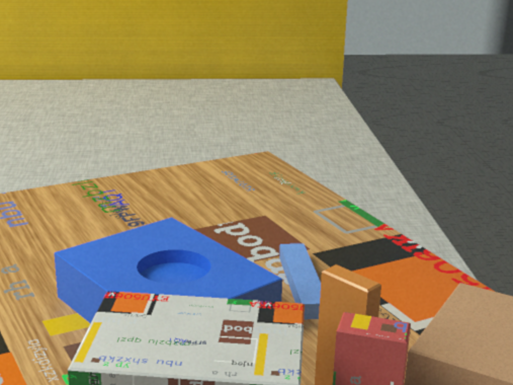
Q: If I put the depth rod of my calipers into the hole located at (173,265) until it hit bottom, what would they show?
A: 8 millimeters
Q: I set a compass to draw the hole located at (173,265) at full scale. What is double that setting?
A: 39 millimeters
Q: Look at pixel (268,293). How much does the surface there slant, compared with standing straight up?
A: 0 deg
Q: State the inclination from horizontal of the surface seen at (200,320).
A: 0 deg
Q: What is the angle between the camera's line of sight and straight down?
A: 68 deg
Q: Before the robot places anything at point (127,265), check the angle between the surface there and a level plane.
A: 0 deg
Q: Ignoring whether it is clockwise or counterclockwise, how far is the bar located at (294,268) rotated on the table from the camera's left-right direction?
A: 82 deg
